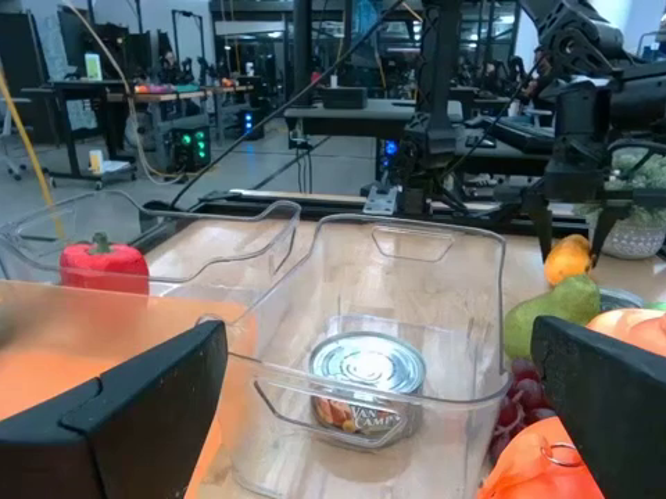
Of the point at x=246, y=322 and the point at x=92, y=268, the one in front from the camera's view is the point at x=246, y=322.
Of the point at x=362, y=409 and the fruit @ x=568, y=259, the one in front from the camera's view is the point at x=362, y=409.
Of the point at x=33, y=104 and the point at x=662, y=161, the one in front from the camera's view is the point at x=662, y=161.
